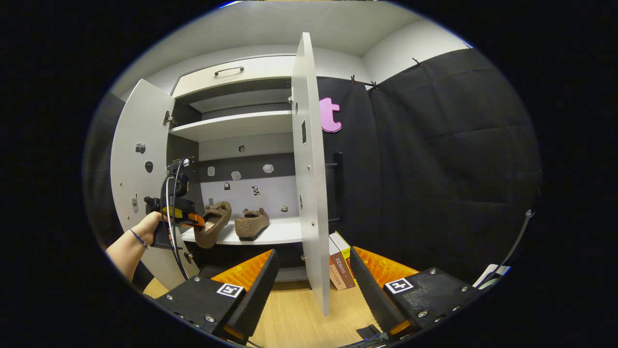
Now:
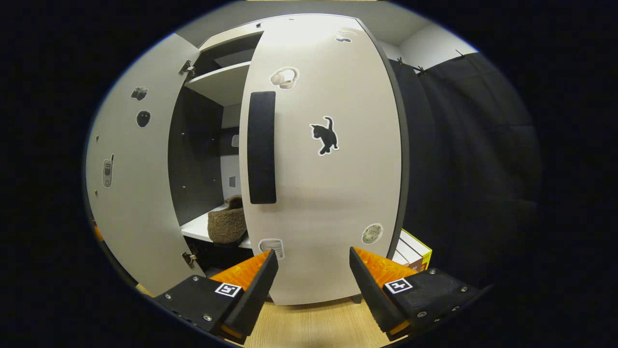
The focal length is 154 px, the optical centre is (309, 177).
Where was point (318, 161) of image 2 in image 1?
[257, 197]
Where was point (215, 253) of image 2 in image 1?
[205, 257]
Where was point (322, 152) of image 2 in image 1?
[259, 192]
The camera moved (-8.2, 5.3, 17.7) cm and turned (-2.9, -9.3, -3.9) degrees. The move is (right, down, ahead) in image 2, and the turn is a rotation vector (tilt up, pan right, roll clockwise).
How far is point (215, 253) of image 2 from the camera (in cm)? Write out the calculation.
In image 1: (205, 257)
Lens distortion: too large to triangulate
Depth by eye ≈ 39.6 cm
